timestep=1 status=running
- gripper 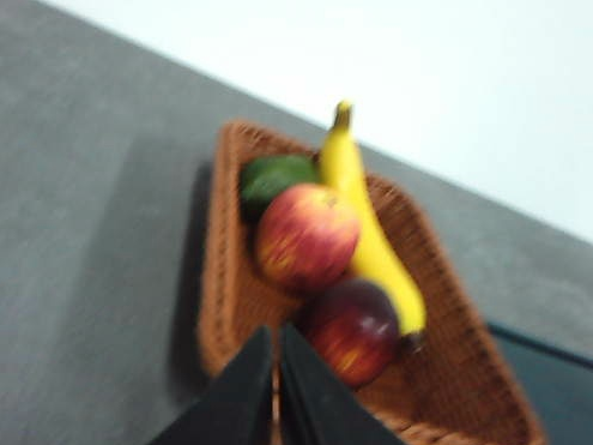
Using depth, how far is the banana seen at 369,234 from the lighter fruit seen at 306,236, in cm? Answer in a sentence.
The banana seen at 369,234 and the lighter fruit seen at 306,236 sit about 8.3cm from each other.
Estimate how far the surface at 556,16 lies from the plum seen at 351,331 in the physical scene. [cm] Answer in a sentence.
The segment joining the plum seen at 351,331 and the surface at 556,16 has a length of 60.7cm.
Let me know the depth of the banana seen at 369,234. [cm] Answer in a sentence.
From the look of it, the banana seen at 369,234 is 41.8cm from the camera.
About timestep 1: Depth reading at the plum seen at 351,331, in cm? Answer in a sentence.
The distance between the lens and the plum seen at 351,331 is 29.9cm.
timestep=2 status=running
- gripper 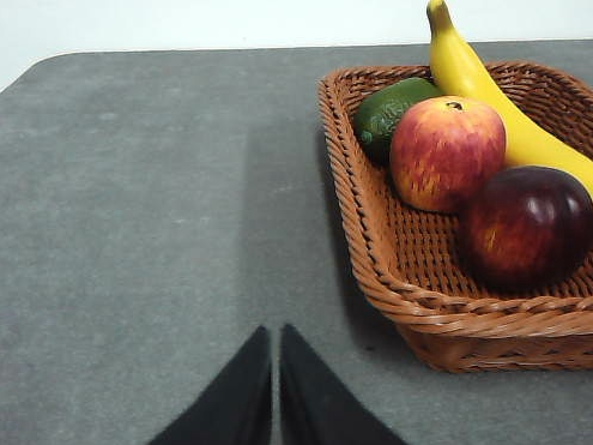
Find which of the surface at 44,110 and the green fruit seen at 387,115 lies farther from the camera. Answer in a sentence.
As for the surface at 44,110 and the green fruit seen at 387,115, the farther away is the surface at 44,110.
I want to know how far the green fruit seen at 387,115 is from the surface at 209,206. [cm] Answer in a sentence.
The Euclidean distance from the green fruit seen at 387,115 to the surface at 209,206 measures 14.1cm.
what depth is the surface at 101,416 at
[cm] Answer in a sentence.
The distance from the camera to the surface at 101,416 is 24.0cm.
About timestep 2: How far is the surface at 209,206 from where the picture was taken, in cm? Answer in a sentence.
The camera sees the surface at 209,206 at a depth of 38.2cm.
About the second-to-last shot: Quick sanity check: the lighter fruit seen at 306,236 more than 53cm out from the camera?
No
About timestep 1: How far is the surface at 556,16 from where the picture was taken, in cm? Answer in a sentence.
Looking through the camera, the surface at 556,16 is about 71.1cm away.
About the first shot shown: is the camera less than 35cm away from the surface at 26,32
No
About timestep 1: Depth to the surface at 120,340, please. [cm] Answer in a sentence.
From the look of it, the surface at 120,340 is 29.0cm from the camera.
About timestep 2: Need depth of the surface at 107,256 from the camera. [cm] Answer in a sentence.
The estimated depth of the surface at 107,256 from the camera is 33.4cm.
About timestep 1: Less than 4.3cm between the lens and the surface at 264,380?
No
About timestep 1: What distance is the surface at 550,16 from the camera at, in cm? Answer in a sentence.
Along the camera's viewing axis, the surface at 550,16 is 71.0cm out.
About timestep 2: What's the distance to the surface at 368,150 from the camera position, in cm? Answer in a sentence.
The range from the camera to the surface at 368,150 is 39.2cm.
